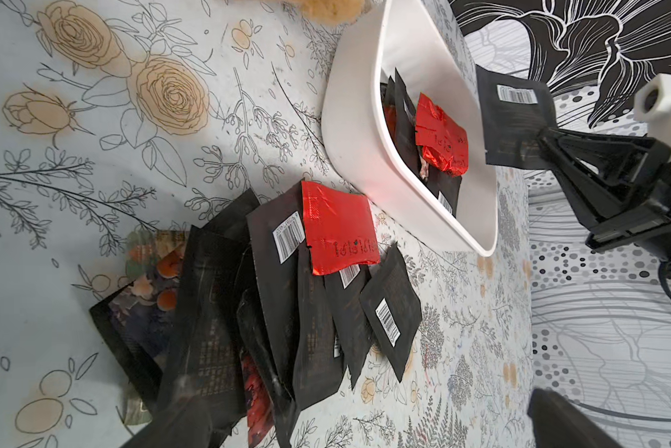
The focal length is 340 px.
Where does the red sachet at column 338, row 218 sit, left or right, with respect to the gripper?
left
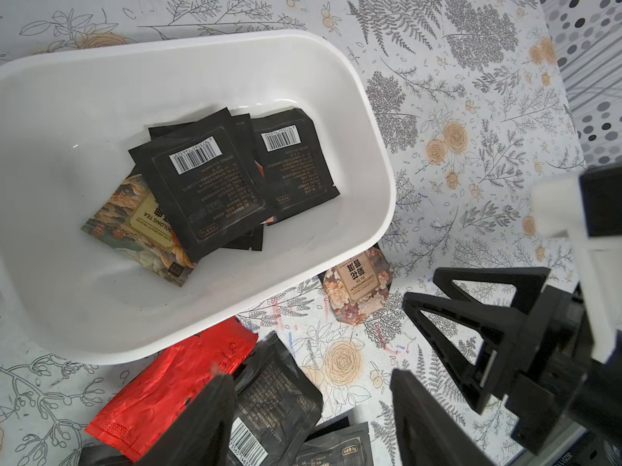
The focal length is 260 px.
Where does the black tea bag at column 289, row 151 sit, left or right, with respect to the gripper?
left
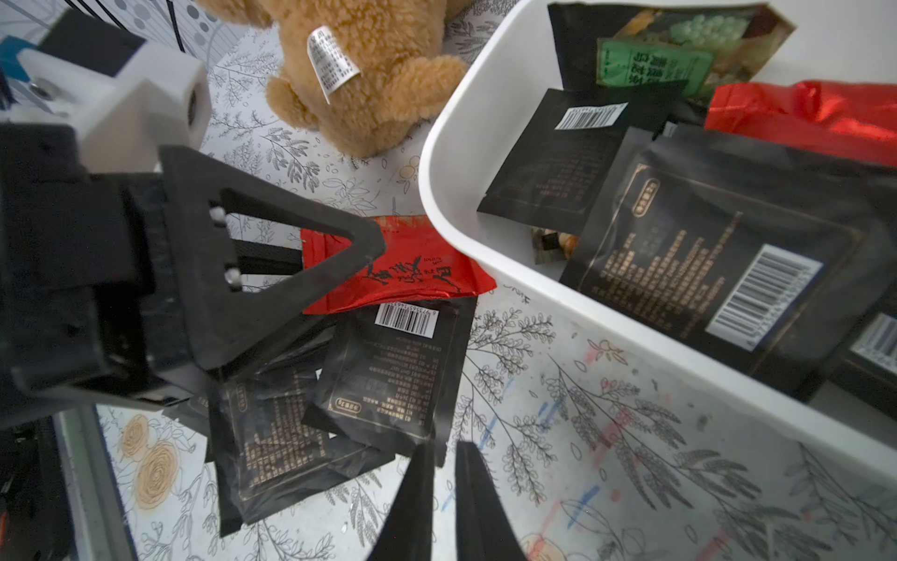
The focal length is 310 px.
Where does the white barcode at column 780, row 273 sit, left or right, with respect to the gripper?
right
